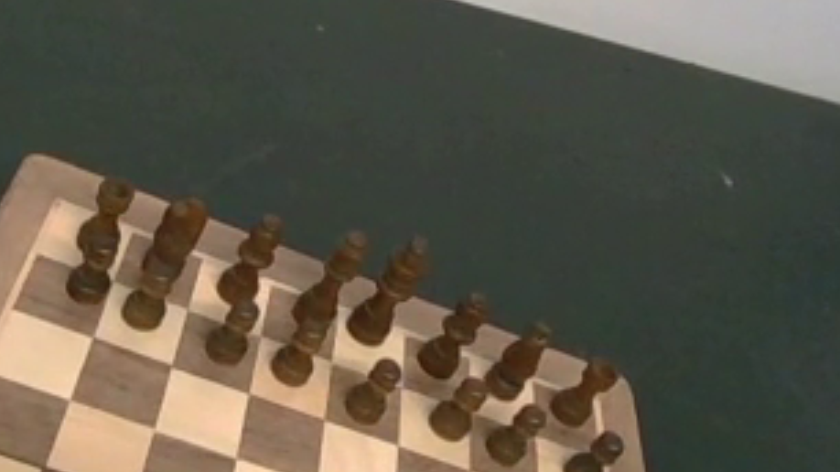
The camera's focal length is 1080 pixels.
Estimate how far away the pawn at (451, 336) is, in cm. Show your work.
True size ≈ 4.0 cm
Opposite edges: (428, 374), (477, 294)
Apparent size = √((477 − 428)² + (374 − 294)²) = 94 px
Depth = focal length × true size ÷ apparent size = 1080 × 4.0 ÷ 94 = 46.0 cm
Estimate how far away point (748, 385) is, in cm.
56.9
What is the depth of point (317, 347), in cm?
40.4
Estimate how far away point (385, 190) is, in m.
0.567
